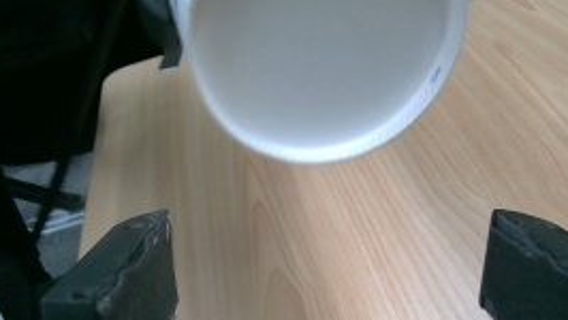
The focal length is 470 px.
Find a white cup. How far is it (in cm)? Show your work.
Location: (321, 39)
Edge pixels: (191, 60), (453, 60)
Span in pixels = 453 - 191 = 262 px
Real span ≈ 6.3 cm
Depth = focal length × real span / span in pixels = 470 × 6.3 / 262 = 11.3 cm
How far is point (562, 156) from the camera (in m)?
0.286
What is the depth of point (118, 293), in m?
0.071
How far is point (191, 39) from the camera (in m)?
0.101
